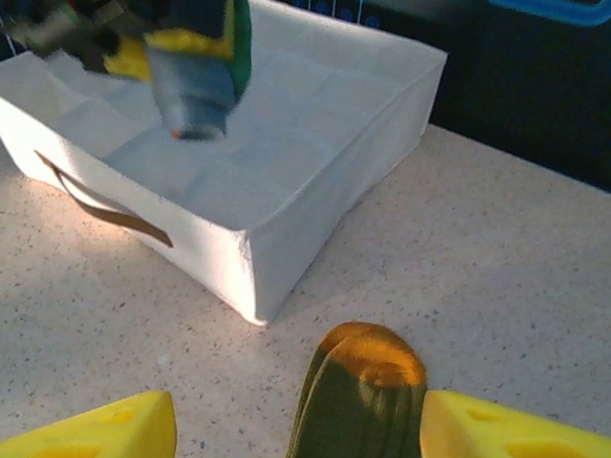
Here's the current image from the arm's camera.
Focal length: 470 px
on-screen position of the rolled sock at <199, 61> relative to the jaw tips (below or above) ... above
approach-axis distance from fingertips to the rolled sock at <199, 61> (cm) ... 19
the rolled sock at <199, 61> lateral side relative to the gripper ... left
